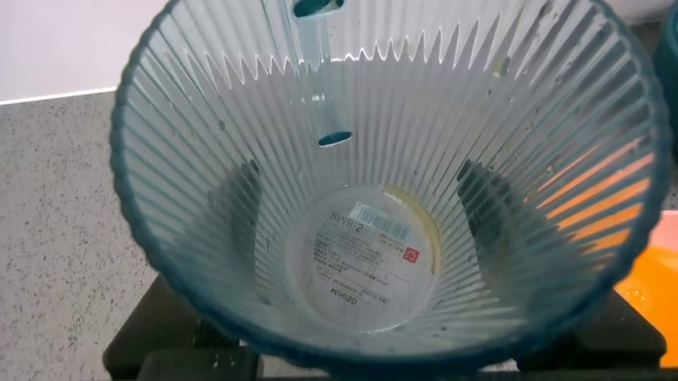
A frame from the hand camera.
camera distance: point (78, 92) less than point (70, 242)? no
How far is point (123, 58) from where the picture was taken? Approximately 37.4 centimetres.
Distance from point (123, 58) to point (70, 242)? They're about 20.3 centimetres apart.
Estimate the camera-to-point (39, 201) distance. Its depth is about 35.7 centimetres.
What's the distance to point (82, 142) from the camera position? Maybe 38.3 centimetres.
